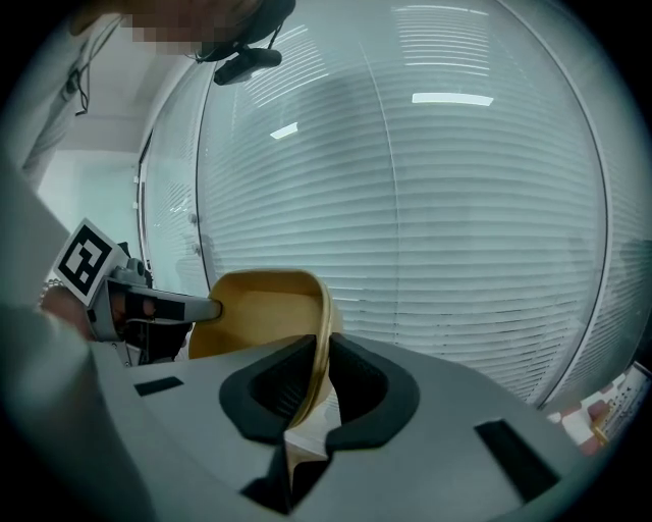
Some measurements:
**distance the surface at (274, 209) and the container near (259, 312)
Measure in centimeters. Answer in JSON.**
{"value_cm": 21.8}

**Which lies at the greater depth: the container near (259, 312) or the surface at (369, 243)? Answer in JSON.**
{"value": "surface at (369, 243)"}

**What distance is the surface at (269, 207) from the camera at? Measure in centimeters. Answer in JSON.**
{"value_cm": 30.5}

